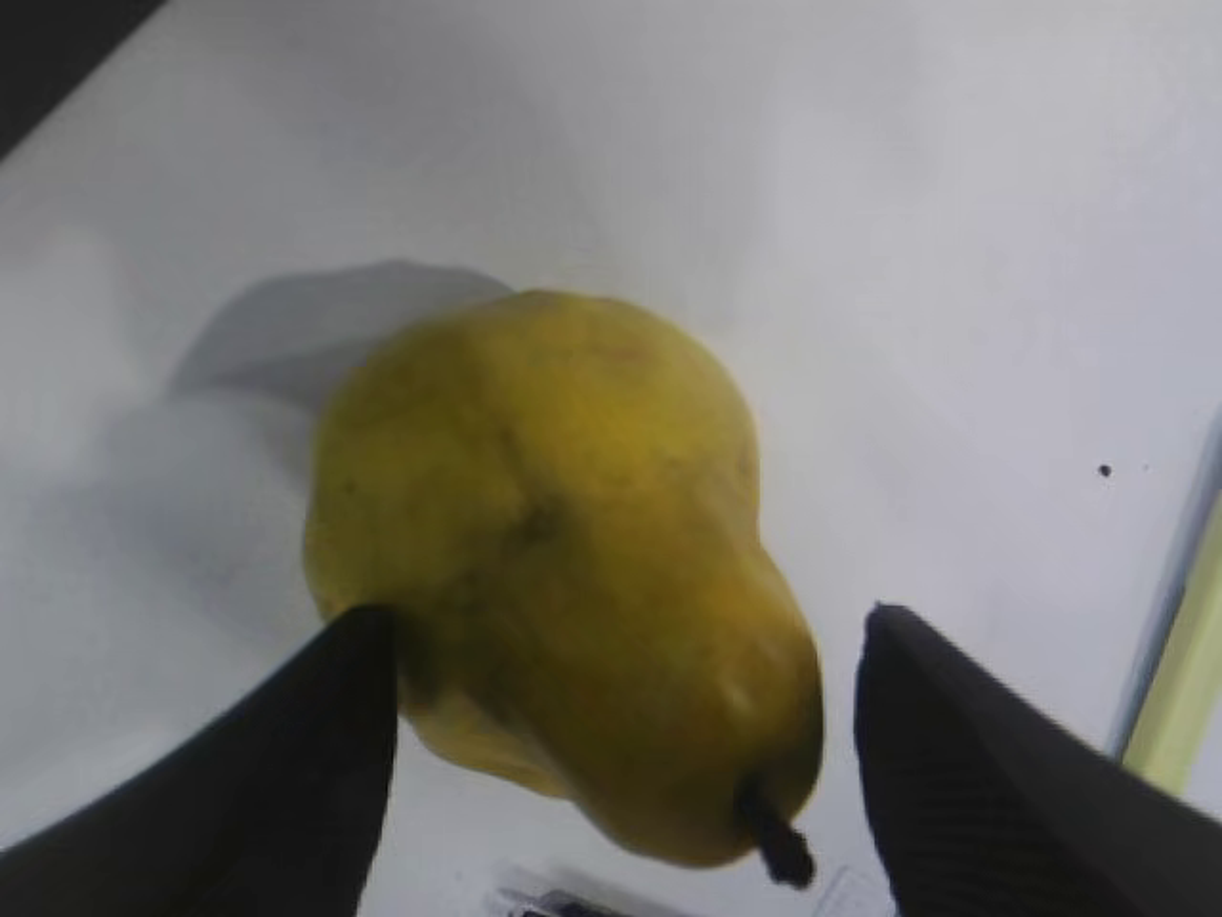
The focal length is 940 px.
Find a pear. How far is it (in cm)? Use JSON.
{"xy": [564, 564], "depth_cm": 10.2}
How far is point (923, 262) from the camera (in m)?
0.19
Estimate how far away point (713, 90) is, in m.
0.17
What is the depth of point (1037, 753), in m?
0.08
